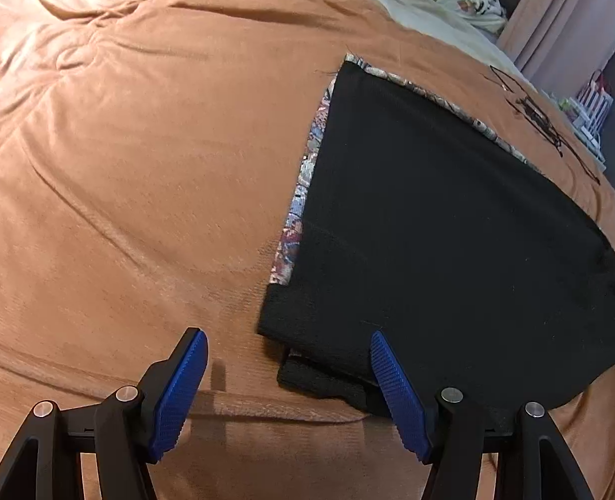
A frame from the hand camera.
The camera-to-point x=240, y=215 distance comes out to 17.8 cm.
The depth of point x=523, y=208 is 25.4 cm.
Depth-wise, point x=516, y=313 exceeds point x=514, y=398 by 3.2 cm.
